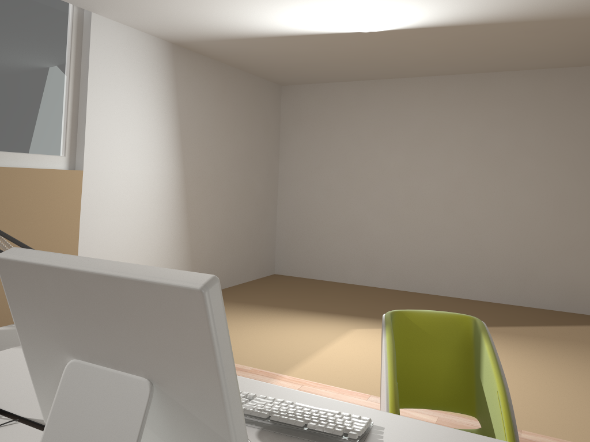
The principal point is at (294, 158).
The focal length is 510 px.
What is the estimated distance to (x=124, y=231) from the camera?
15.0 feet

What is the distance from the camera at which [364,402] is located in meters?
2.95

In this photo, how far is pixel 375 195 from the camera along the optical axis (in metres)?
6.43

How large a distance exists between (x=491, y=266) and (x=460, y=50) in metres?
2.49

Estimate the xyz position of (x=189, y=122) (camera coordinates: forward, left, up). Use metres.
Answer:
(5.36, 1.11, 0.38)

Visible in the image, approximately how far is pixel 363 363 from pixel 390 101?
3624 millimetres

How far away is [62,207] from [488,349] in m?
3.41

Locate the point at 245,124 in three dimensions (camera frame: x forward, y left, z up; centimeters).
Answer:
(631, 62, 42)

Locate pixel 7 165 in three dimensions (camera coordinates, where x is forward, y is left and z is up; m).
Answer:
(3.68, 2.08, -0.05)

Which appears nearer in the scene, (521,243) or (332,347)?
(332,347)

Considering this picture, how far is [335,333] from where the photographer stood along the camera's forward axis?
4.31m

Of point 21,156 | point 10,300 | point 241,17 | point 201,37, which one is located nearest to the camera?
point 10,300

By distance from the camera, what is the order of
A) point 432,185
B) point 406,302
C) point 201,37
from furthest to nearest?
point 432,185, point 406,302, point 201,37

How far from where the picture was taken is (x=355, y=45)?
4962mm

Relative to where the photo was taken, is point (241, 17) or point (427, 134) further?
point (427, 134)

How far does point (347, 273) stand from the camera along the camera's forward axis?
6534mm

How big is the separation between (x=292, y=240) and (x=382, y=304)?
71.7 inches

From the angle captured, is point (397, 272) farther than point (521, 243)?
Yes

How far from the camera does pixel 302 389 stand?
3.10m

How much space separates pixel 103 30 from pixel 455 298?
4687 millimetres

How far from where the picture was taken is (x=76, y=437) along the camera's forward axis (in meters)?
0.81

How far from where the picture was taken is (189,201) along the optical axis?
538cm

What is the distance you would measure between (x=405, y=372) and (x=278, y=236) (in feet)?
17.4
